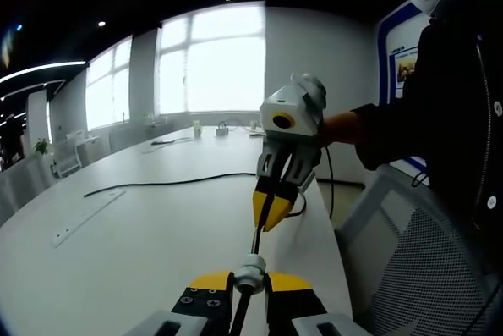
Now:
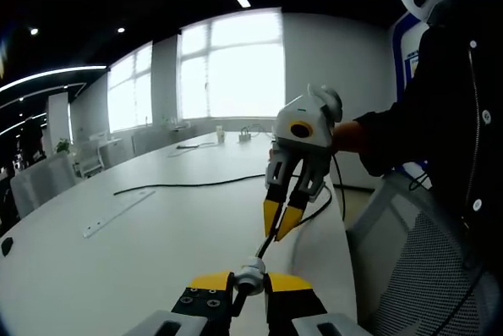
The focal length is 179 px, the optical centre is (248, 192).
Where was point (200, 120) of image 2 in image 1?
[178, 115]
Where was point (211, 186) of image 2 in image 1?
[188, 183]
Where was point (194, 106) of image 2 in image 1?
[172, 100]
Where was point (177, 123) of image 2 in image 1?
[154, 119]
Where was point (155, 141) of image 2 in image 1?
[132, 138]
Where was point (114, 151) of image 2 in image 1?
[92, 149]
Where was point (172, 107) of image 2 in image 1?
[150, 102]
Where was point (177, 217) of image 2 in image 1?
[152, 219]
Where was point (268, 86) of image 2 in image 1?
[247, 80]
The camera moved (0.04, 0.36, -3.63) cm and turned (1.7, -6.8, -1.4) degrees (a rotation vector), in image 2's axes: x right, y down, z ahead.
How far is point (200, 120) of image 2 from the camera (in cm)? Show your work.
In image 1: (178, 115)
Lens distortion: too large to triangulate
Depth ≈ 257.6 cm
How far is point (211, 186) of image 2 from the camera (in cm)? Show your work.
In image 1: (188, 183)
Lens distortion: small
Corrected for the turn = (188, 183) rotated by (-1.7, 6.8, 1.4) degrees = (211, 187)
Shift in y = 187 − 186 = 1 px, too small to triangulate
Depth ≈ 57.6 cm
